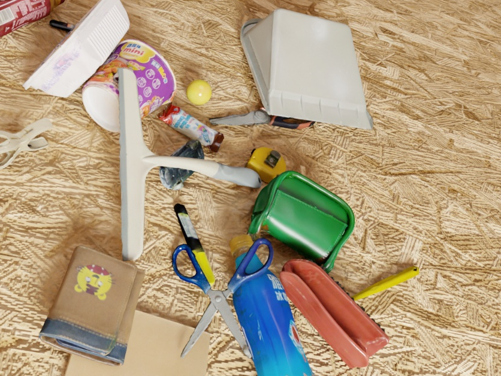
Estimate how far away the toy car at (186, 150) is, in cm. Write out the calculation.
Edges: (201, 144), (163, 185)
Physical span parallel to the image plane ≈ 7.8 cm
Apparent span = √((201 − 163)² + (185 − 144)²) = 56 px
Focal length ≈ 550 px
Depth = focal length × physical span ÷ apparent span = 550 × 7.8 ÷ 56 = 76.6 cm
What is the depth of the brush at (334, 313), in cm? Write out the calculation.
Edges: (285, 263), (374, 354)
Physical span parallel to the image plane ≈ 15.5 cm
Apparent span = √((374 − 285)² + (354 − 263)²) = 127 px
Depth = focal length × physical span ÷ apparent span = 550 × 15.5 ÷ 127 = 67.1 cm
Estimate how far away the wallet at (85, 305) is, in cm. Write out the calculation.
Edges: (115, 258), (77, 355)
Physical span parallel to the image plane ≈ 11.1 cm
Apparent span = √((115 − 77)² + (355 − 258)²) = 104 px
Depth = focal length × physical span ÷ apparent span = 550 × 11.1 ÷ 104 = 58.7 cm
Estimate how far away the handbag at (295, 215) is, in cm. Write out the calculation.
Edges: (258, 194), (348, 238)
Physical span parallel to the image plane ≈ 13.8 cm
Apparent span = √((348 − 258)² + (238 − 194)²) = 100 px
Depth = focal length × physical span ÷ apparent span = 550 × 13.8 ÷ 100 = 75.9 cm
